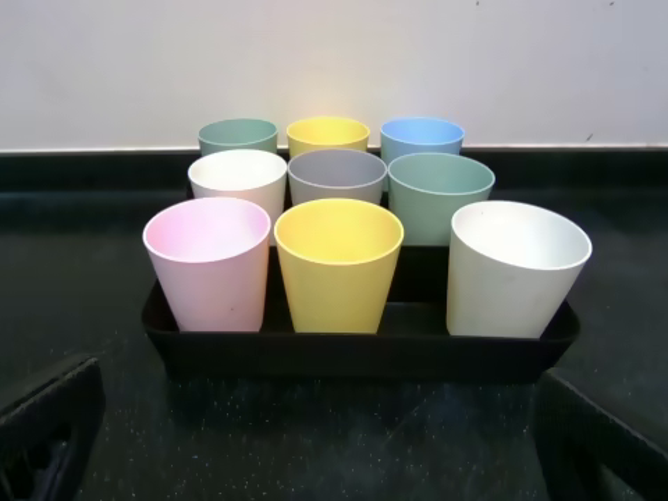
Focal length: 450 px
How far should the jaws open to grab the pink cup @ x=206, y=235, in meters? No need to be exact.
0.06 m

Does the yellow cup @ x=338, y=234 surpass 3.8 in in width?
no

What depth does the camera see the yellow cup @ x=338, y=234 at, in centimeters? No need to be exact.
30 cm

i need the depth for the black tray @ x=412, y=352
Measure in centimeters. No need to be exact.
26 cm

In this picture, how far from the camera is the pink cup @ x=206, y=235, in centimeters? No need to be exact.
30 cm

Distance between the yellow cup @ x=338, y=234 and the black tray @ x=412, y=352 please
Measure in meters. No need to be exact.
0.09 m

